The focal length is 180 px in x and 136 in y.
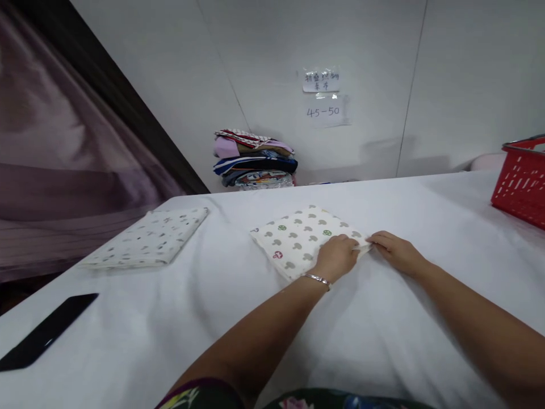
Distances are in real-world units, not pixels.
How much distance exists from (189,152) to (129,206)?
27.00 inches

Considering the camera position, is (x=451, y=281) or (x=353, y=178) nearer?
(x=451, y=281)

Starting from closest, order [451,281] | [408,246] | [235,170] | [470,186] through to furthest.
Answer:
[451,281]
[408,246]
[470,186]
[235,170]

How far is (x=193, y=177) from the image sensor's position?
5.881 feet

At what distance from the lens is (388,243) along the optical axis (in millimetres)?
333

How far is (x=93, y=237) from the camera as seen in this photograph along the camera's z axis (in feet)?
4.564

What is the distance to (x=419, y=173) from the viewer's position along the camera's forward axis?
3.870ft

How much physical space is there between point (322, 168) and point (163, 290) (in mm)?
1231

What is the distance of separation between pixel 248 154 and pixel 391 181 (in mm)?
745

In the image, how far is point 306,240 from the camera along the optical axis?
458 mm

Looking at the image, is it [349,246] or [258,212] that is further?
[258,212]

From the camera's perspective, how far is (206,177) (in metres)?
1.417

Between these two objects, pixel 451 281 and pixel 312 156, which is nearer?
pixel 451 281

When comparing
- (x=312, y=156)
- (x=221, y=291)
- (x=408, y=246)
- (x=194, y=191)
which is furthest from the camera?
(x=194, y=191)

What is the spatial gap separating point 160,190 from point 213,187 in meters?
0.488

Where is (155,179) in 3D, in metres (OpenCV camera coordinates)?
(-0.850, -0.249, 1.583)

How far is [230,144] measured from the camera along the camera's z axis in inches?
39.17

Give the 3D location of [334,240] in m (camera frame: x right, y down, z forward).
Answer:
(0.139, 0.106, 0.370)

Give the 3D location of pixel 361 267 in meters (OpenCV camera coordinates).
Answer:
(0.205, 0.195, 0.373)

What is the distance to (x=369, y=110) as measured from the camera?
3.196ft

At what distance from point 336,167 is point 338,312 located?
124.5 centimetres

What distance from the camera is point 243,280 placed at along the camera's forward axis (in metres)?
0.455

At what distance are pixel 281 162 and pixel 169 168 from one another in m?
1.056
